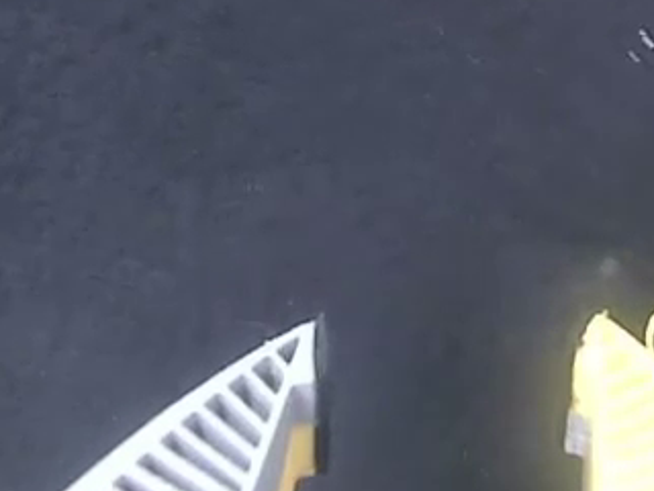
depth to the spot at <330, 260> ... 194 mm
greater camera distance (the spot at <201, 381>, the spot at <477, 138>) ... the spot at <477, 138>
viewer distance to the spot at <58, 293> ... 189 mm
distance from camera to the spot at <507, 289> ... 193 mm
distance between the spot at <201, 381> and the spot at <58, 293> ... 34 mm
the spot at <532, 158> camera range ... 208 mm
